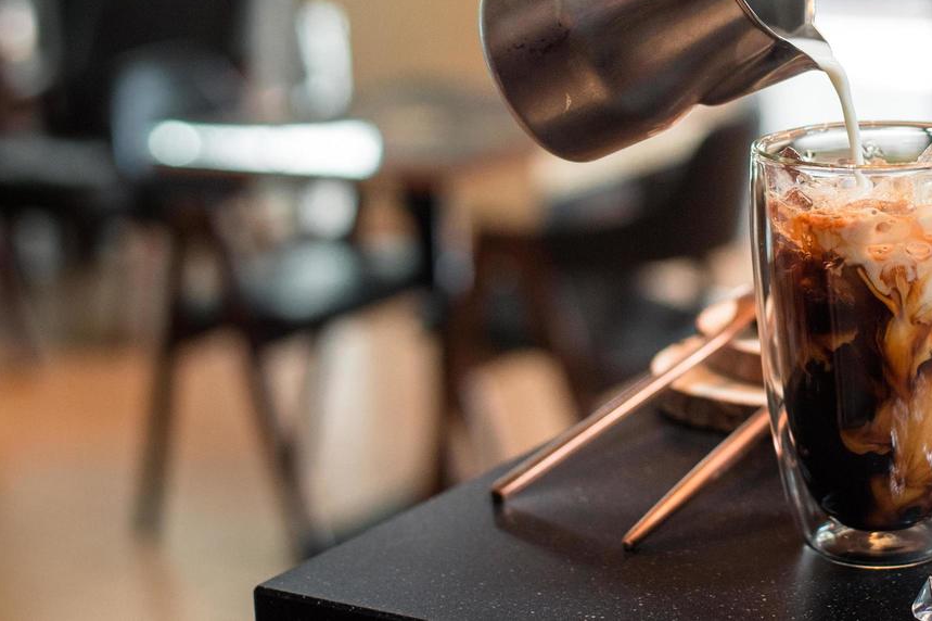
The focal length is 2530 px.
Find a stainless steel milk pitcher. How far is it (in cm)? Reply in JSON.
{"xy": [646, 15], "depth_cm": 82.7}
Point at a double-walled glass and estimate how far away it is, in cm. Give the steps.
Pixel: (877, 333)
Edge pixels: (871, 125), (883, 564)
Apparent span = √((883 - 871)² + (564 - 125)²) = 439 px
Real span ≈ 13.3 cm
Distance from the camera = focal length × real span / apparent span = 2530 × 13.3 / 439 = 76.6 cm
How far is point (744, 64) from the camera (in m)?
0.828
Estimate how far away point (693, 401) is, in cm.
90.2
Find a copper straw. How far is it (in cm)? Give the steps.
Pixel: (618, 408)
Edge pixels: (494, 498), (753, 309)
Apparent span = √((753 - 494)² + (498 - 309)²) = 321 px
Real span ≈ 10.8 cm
Distance from the camera = focal length × real span / apparent span = 2530 × 10.8 / 321 = 85.1 cm
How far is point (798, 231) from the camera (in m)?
0.765
